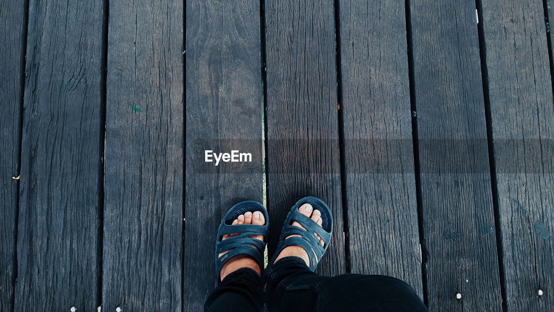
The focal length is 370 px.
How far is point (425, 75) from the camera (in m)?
0.749
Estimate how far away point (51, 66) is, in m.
0.734
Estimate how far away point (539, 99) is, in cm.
75.3
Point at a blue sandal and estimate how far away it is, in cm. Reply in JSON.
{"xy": [241, 238], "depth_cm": 70.4}
